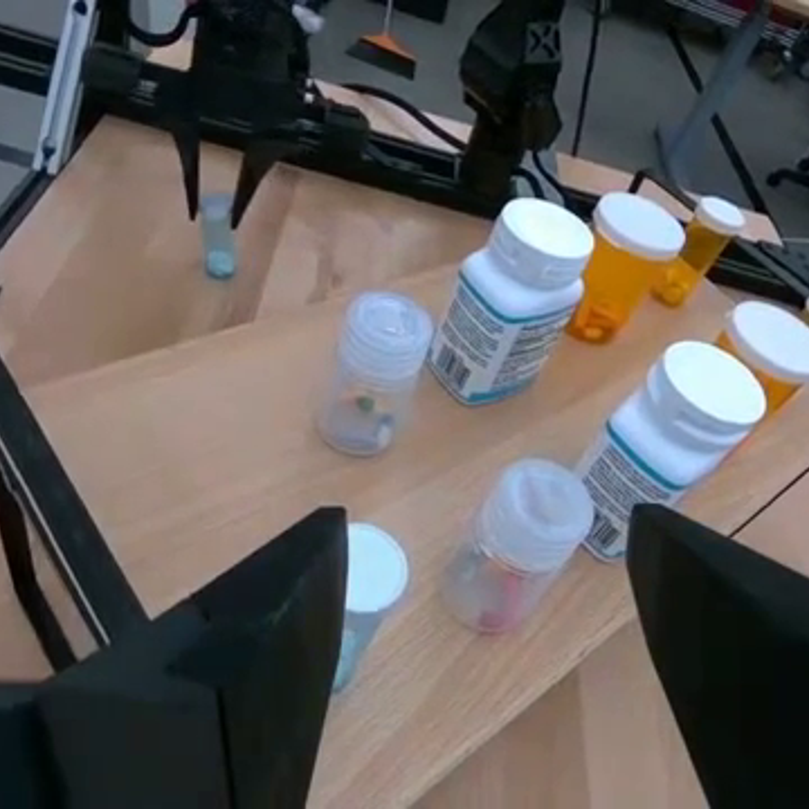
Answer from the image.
[request] How wide do my fingers need to spread to hold the bottle at pixel (520,288)? (in millimeters) A rough figure will do. Number only.
[reply] 48
[request] the depth at the bottle at pixel (520,288)? (in millimeters) A rough figure will do. Number only.
[reply] 283
[request] The ribbed white cap at pixel (720,216) is how far from the camera? (in millimeters) A rough figure will do. Number only.
[reply] 387
[request] length the bottle at pixel (520,288) please
(in millimeters) A rough figure will do. Number only.
[reply] 89
